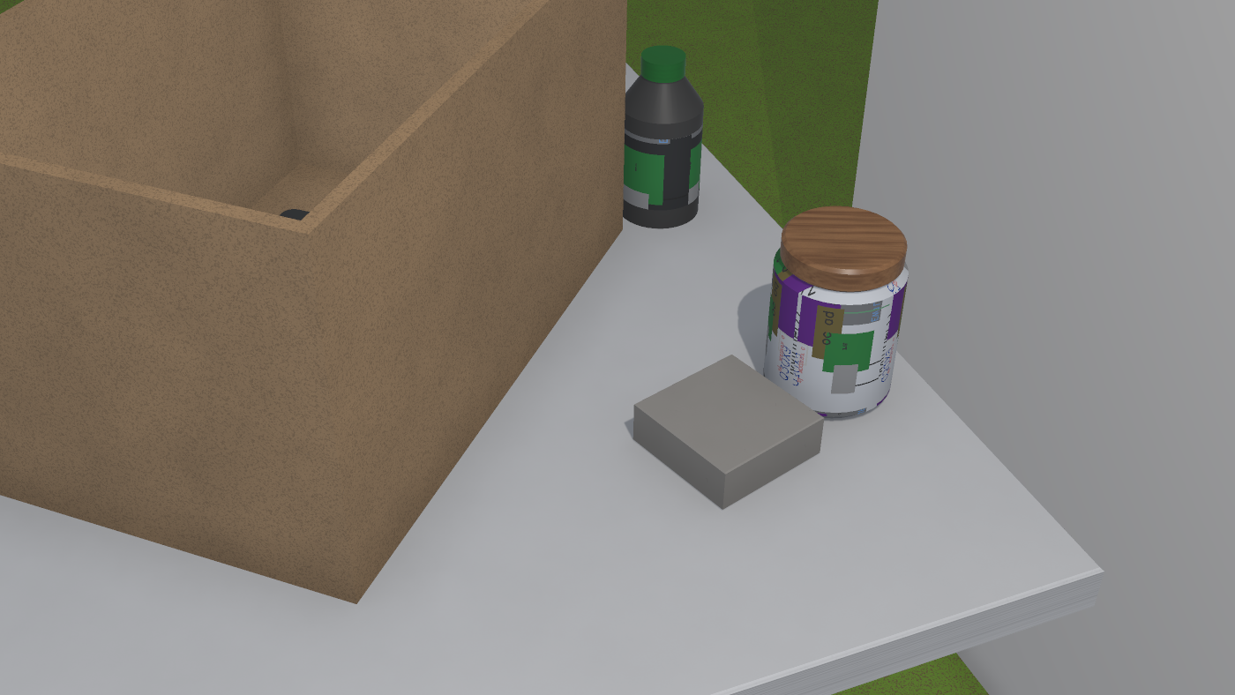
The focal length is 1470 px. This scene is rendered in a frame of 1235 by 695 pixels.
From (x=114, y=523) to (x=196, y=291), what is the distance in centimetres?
18.9

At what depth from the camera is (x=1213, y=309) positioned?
42.00 inches

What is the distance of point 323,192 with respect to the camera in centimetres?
105.6

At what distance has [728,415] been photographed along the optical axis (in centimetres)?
82.2

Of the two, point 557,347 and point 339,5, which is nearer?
point 557,347

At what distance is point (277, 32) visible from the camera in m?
1.02

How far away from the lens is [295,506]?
71.5cm

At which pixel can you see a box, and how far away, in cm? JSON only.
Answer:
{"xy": [727, 430], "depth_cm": 81.2}

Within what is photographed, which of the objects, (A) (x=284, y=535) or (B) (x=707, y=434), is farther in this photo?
(B) (x=707, y=434)

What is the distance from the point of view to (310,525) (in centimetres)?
71.9

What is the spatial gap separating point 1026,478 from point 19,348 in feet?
3.01

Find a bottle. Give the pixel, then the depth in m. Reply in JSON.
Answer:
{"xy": [662, 142], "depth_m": 0.988}

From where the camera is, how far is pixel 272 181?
1057 mm

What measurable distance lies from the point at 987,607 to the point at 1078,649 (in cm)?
63.5

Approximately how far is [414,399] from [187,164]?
0.998 ft

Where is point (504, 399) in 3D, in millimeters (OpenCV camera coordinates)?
(-67, 31, 875)

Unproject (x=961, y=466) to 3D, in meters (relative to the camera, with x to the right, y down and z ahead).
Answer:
(0.194, 0.067, 0.833)

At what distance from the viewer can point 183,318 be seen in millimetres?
667

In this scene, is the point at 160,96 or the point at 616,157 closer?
the point at 160,96
